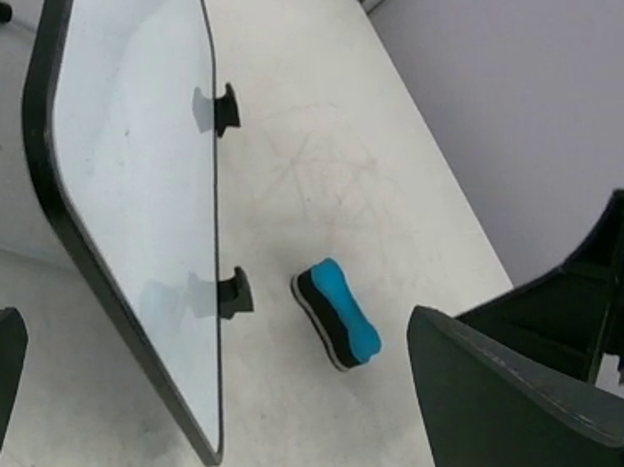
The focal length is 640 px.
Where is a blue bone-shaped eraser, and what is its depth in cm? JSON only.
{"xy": [320, 288], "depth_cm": 42.4}
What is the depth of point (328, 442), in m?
0.381
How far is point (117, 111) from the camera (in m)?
0.188
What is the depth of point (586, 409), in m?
0.083
